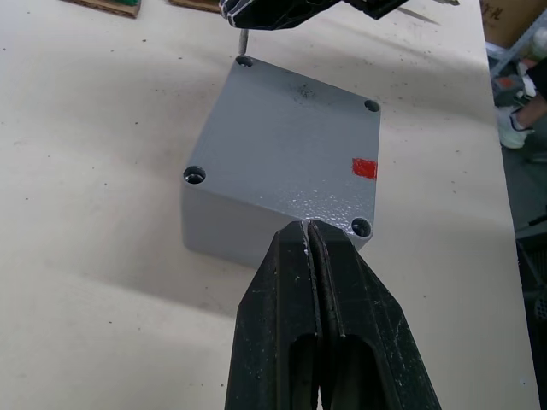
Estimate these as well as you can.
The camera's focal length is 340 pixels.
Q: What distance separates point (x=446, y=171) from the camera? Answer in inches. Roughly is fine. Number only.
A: 9
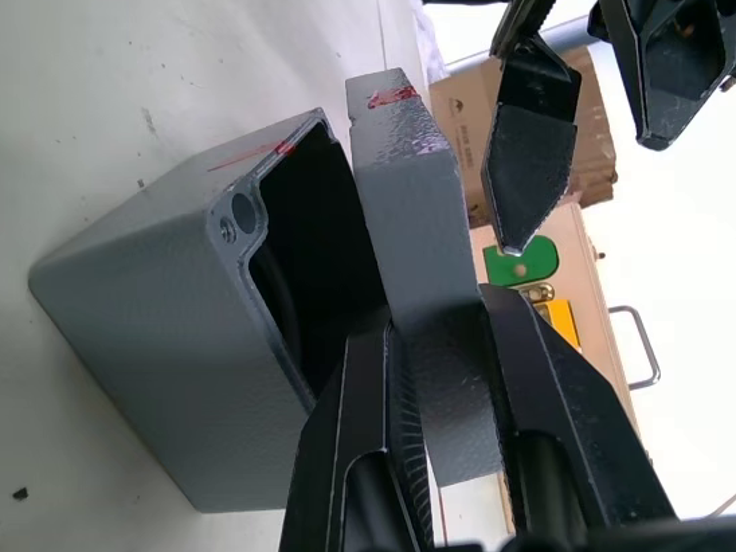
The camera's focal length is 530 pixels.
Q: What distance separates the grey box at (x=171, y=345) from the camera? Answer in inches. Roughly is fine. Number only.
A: 4
